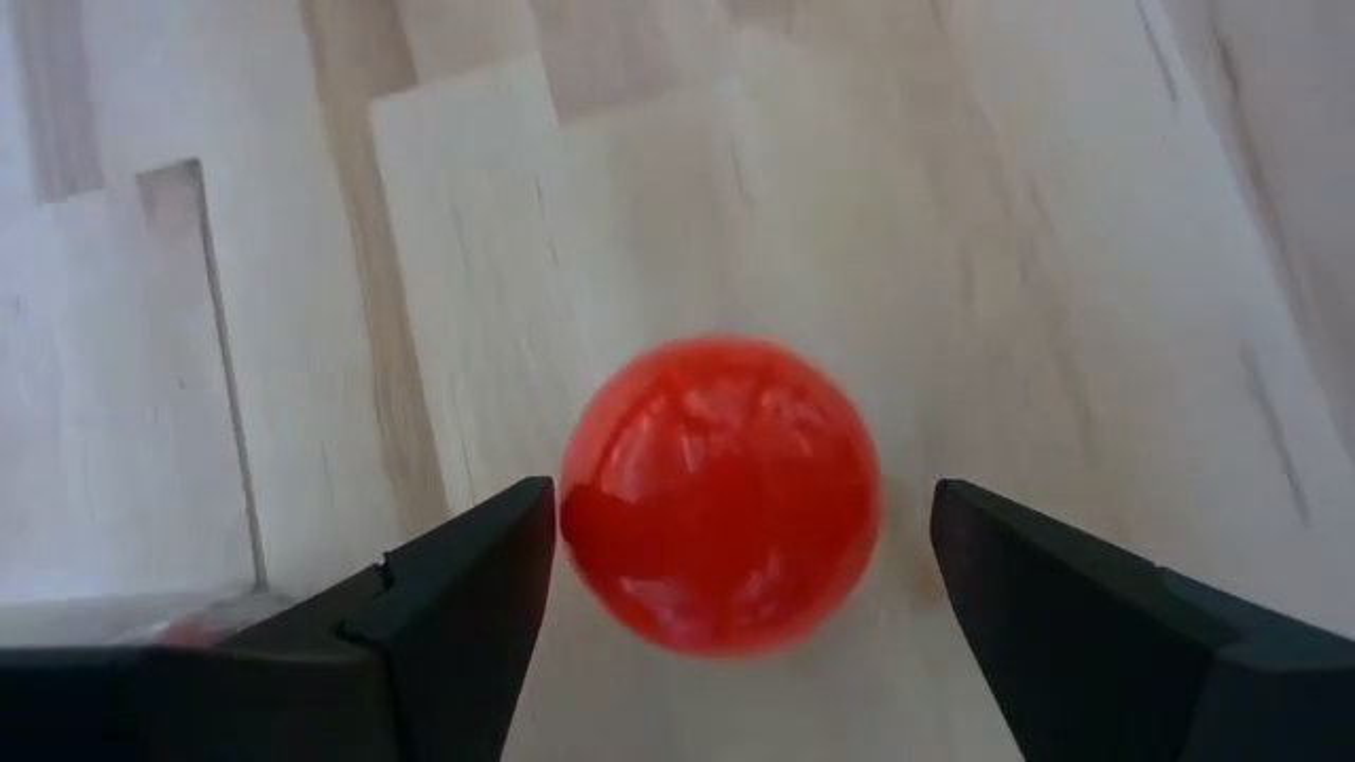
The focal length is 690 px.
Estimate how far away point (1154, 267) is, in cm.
13.8
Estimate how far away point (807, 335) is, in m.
0.142
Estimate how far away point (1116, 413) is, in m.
0.135
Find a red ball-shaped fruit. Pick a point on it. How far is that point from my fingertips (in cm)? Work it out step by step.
Where the fingertips would meet: at (747, 508), depth ~ 11.0 cm
Red ball-shaped fruit: at (720, 494), depth ~ 9.9 cm
Forward = object depth - fingertip depth = 9.9 - 11.0 = -1.1 cm
Right of the fingertips ~ -0.5 cm
Down from the fingertips ~ -0.4 cm
Total distance = sqrt(forward**2 + right**2 + down**2) = sqrt((-1.1)**2 + (-0.5)**2 + (-0.4)**2) = 1.3 cm
